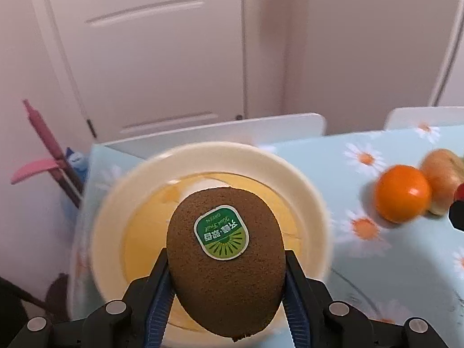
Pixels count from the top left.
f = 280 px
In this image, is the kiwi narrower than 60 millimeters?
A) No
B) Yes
B
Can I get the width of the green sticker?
17 millimeters
